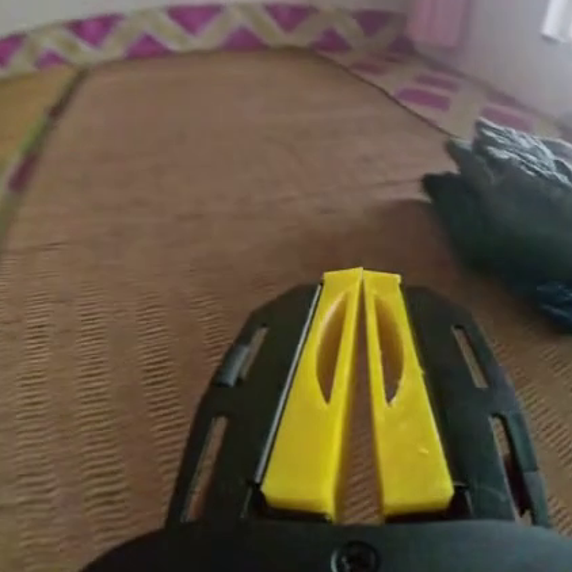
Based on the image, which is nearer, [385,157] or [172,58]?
[385,157]

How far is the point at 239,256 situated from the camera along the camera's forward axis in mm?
495

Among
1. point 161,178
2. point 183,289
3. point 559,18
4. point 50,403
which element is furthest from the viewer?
point 559,18

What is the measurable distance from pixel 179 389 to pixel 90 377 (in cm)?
9.7

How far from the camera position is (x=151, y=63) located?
125.0cm

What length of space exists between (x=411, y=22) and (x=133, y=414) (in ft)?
5.714

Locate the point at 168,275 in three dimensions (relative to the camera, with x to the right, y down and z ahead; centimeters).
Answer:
(-14.5, -1.1, 46.9)

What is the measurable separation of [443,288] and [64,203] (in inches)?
23.46

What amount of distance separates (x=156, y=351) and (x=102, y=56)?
147.6 centimetres

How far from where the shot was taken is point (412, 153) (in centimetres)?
74.0

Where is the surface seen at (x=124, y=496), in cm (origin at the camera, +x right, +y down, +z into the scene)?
(-14.0, 17.0, 28.3)

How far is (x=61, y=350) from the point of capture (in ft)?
1.259

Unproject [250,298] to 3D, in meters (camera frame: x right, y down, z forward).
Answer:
(-0.041, 0.015, 0.442)

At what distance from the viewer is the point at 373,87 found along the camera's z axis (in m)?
1.091

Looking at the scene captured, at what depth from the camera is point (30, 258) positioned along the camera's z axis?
486 millimetres

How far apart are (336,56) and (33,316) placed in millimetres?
1461

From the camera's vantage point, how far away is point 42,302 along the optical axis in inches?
16.90

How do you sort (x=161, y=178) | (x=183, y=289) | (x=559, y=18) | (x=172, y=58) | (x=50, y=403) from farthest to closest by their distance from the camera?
(x=172, y=58) > (x=559, y=18) > (x=161, y=178) > (x=183, y=289) > (x=50, y=403)

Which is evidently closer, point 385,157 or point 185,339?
point 185,339

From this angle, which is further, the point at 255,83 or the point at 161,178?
the point at 255,83

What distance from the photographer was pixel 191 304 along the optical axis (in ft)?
1.430

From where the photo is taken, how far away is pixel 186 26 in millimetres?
1343

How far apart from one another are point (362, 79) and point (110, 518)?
1308 mm
